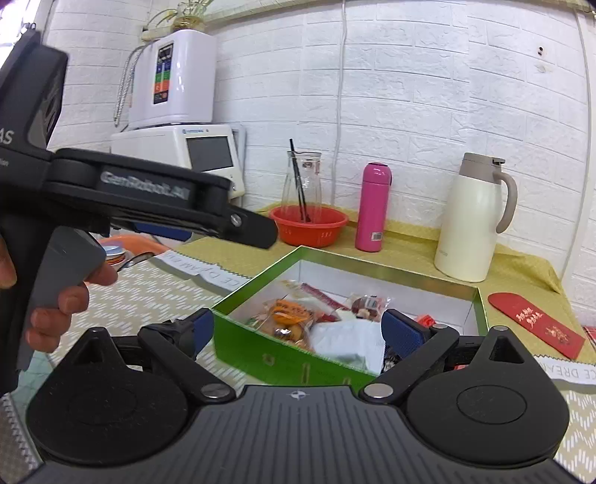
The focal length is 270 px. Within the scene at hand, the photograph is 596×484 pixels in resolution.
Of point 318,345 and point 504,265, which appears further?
point 504,265

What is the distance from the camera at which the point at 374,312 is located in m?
0.346

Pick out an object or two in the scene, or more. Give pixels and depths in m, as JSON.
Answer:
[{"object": "orange packet", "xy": [287, 317], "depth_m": 0.260}, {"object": "white packet", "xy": [346, 343], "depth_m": 0.243}]

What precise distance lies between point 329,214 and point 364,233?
0.120m

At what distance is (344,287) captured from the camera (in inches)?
16.45

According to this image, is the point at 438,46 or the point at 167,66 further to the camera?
the point at 167,66

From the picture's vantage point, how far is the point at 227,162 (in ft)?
2.485

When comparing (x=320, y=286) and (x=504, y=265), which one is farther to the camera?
(x=504, y=265)

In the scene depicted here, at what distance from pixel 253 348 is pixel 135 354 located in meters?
0.182

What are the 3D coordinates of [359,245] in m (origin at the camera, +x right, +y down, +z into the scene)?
(0.138, 0.008, 0.633)

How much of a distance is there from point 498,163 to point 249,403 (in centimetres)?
58.5

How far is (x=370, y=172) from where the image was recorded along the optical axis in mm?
578

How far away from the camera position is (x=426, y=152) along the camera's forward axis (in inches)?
22.84

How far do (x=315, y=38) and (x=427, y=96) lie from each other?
0.340 metres

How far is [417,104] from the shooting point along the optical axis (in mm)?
554

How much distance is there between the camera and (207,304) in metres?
0.384

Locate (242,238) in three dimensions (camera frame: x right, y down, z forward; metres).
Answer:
(-0.030, -0.002, 0.143)

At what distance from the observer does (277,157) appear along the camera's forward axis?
2.520ft
